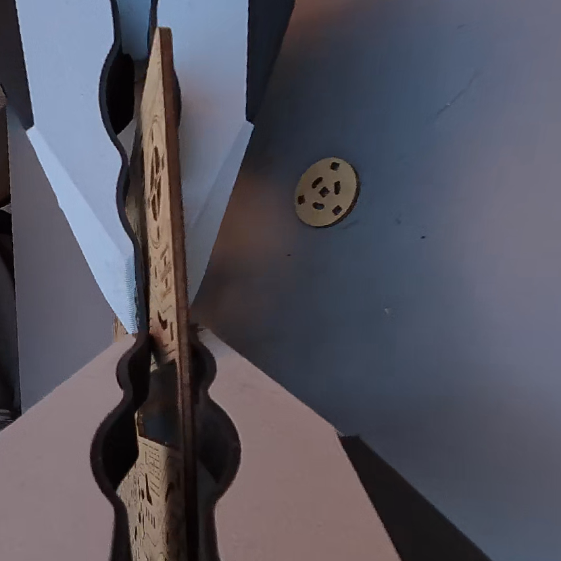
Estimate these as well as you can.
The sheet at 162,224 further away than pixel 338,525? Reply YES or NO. YES
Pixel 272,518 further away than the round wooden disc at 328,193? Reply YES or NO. NO
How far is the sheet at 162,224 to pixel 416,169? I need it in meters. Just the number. 0.112
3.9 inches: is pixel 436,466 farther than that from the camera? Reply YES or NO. YES
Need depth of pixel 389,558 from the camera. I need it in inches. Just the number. 2.9
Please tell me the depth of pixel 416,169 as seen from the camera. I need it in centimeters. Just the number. 21.2
